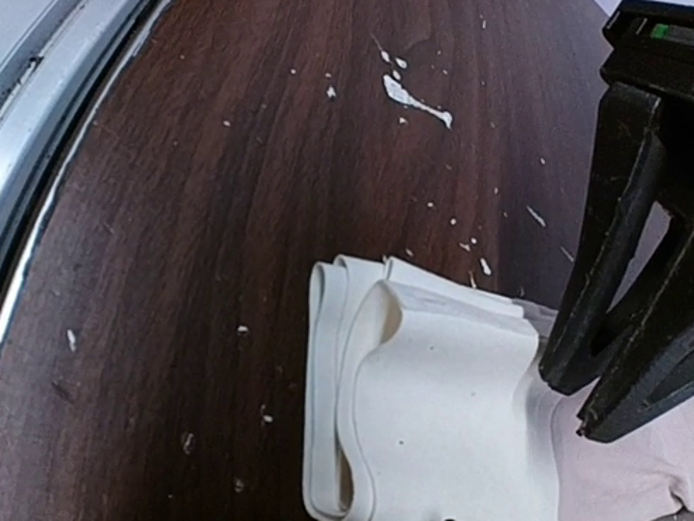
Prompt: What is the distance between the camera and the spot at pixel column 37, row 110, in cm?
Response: About 9.6 centimetres from the camera.

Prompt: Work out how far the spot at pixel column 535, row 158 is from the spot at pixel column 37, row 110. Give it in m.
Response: ~0.191 metres

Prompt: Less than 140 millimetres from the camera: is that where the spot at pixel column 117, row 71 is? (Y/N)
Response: Y

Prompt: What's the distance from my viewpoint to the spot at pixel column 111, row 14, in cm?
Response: About 11.5 centimetres.

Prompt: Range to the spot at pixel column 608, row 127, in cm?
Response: Around 9.1 centimetres.

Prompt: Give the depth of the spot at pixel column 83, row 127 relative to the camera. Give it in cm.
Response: I'd say 10.1 centimetres.

